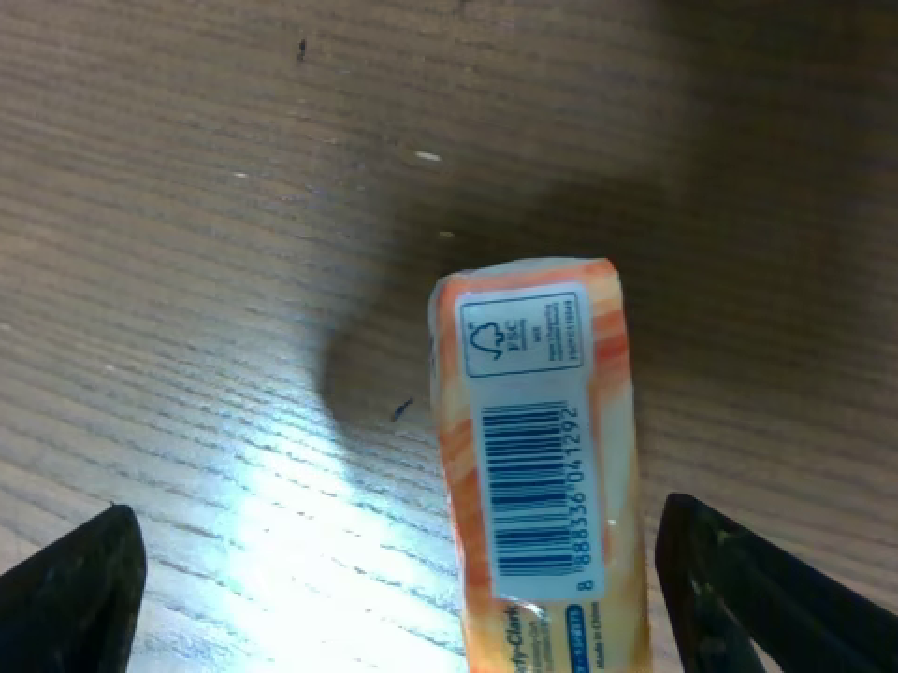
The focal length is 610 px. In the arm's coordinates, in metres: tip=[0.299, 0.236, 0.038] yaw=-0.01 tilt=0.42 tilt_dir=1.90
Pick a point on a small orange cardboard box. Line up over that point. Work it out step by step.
Small orange cardboard box: at (537, 468)
Spot straight below the gripper: (419, 475)
Error right in the image ≈ 0.022 m
Error up in the image ≈ 0.016 m
Image right, in the arm's axes = (cos(yaw), sin(yaw)) = (cos(-0.01), sin(-0.01)) = (1.000, -0.010)
Image up, in the arm's axes = (-sin(yaw), cos(yaw)) = (0.010, 1.000)
Move = error right × image right + error up × image up = 0.022 × (1.000, -0.010) + 0.016 × (0.010, 1.000) = (0.022, 0.016) m
Goal = tip + move = (0.299, 0.236) + (0.022, 0.016) = (0.321, 0.252) m
Distance to move = √(0.022² + 0.016²) = 0.027 m
Lined up already (within 0.02 m)? 0.027 ≥ 0.02, so no
